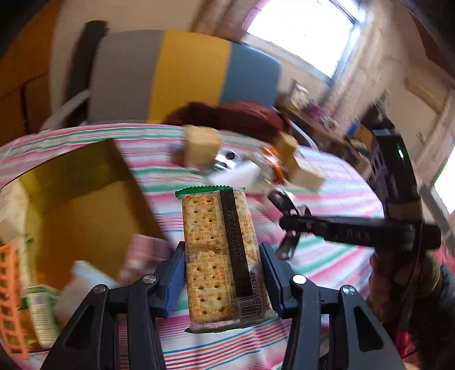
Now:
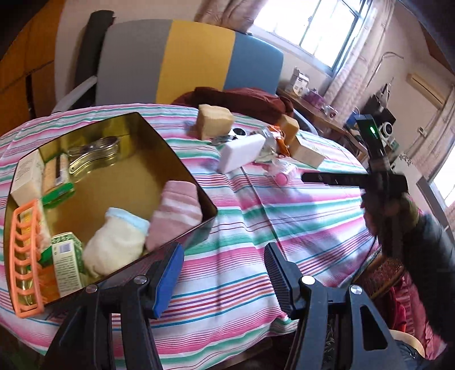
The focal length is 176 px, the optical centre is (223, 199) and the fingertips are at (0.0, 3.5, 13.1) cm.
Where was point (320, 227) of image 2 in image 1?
[318, 267]
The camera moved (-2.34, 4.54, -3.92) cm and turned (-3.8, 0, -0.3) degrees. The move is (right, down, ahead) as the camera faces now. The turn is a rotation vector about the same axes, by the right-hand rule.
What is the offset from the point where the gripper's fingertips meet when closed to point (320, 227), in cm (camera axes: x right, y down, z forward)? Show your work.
In image 1: (318, 267)
Lens distortion: too large to triangulate
Depth by eye ≈ 29.9 cm
Right of the camera ≈ 18.6 cm
Down from the camera ≈ 5.5 cm
From the fingertips = (right, down, depth) - fingertips = (18.6, 5.5, 29.9) - (0.0, 3.5, 13.1) = (18.6, 2.0, 16.8) cm
If I closed now, would that point be between the fingertips? no
